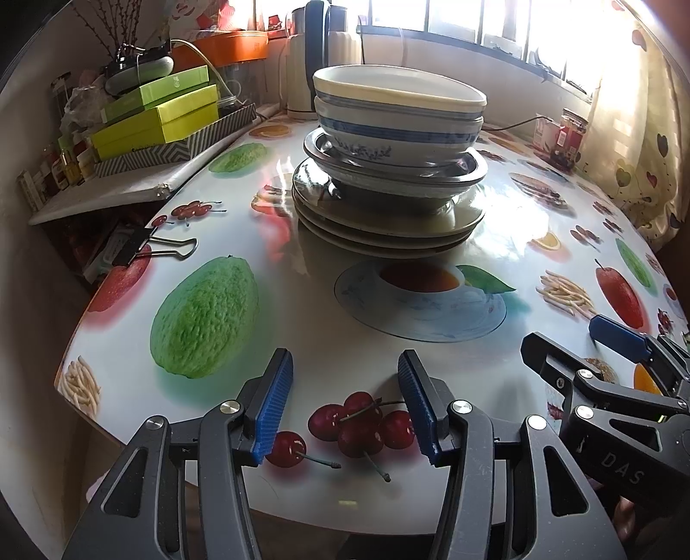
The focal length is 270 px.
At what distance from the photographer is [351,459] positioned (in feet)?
0.322

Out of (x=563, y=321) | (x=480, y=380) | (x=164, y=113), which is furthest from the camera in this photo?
(x=164, y=113)

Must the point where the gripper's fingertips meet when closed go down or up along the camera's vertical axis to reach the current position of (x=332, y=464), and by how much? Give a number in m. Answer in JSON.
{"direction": "down", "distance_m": 0.041}

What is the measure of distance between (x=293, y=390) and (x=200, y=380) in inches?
2.03

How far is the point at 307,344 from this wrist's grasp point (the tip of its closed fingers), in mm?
20

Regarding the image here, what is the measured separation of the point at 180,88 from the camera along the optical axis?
0.289m

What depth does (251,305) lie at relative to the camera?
0.151 metres

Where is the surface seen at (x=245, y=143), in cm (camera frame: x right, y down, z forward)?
(-14.5, -21.6, 33.1)

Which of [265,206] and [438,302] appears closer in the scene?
[438,302]

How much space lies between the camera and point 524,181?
0.929 ft

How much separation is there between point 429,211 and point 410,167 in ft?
0.109

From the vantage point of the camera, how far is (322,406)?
11.4cm

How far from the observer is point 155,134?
0.285 meters

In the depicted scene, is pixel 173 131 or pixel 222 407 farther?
pixel 173 131

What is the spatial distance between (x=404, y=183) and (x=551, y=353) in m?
0.116

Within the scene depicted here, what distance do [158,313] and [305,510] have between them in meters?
0.147

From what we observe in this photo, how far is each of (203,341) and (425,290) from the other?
13.6cm

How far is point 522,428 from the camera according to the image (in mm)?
62

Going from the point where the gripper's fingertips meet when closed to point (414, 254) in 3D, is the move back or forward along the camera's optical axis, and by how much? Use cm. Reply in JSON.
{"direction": "forward", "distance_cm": 2.8}

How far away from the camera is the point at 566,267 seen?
177 millimetres

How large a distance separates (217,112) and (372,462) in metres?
0.560

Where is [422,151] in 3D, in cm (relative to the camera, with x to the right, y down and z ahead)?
(4.2, -7.2, 12.1)

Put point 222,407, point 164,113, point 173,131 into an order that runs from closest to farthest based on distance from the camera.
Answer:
point 222,407 → point 164,113 → point 173,131

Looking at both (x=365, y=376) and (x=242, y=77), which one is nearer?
(x=365, y=376)

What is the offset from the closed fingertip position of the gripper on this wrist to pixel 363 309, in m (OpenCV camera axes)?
(0.012, -0.023, 0.020)

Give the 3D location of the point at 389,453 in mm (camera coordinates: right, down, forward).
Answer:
(21, 73, 99)

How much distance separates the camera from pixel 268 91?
1.798 ft
